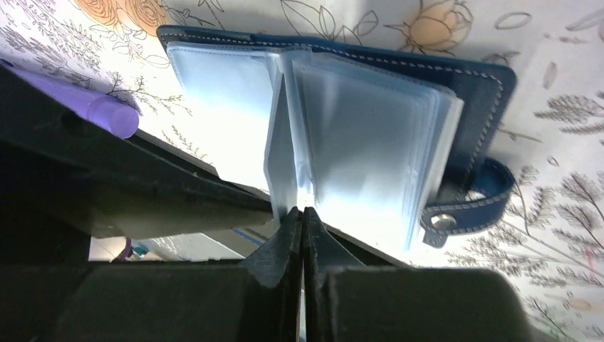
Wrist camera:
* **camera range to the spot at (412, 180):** 5 inches
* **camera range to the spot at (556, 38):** 4 inches
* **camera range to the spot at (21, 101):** 3 inches
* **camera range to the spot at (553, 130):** 4 inches
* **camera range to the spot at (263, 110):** 6 inches
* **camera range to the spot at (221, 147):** 8 inches
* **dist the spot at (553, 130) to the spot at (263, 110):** 5 inches
